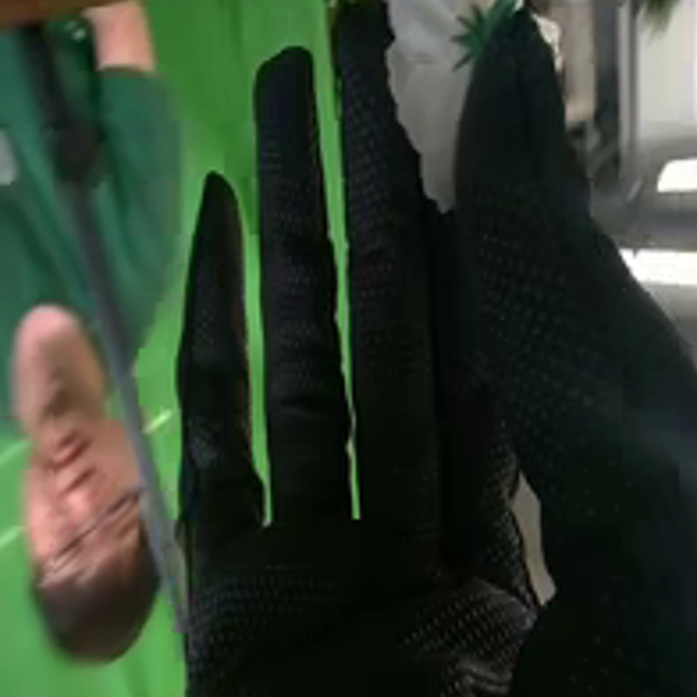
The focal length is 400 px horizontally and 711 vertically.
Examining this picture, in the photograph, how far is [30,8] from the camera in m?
0.256

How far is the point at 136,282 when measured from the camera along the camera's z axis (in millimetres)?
636

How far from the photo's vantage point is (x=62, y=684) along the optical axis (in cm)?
110.9

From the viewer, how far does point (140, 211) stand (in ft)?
2.050

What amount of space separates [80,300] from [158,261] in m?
0.119

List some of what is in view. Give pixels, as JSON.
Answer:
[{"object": "white flower", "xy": [424, 101]}]

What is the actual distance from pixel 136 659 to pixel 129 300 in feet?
2.968

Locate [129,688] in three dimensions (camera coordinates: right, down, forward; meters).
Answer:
(-0.684, 0.597, 1.235)

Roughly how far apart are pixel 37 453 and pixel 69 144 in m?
0.370

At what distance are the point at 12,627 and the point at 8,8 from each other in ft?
3.777

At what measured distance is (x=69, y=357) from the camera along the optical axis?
561 millimetres

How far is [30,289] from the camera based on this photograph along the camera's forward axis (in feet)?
1.804

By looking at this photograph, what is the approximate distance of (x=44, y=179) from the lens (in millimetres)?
542

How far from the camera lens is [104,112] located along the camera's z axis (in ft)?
1.961

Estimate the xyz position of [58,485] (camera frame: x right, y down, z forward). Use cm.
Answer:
(-39.5, 10.5, 53.7)
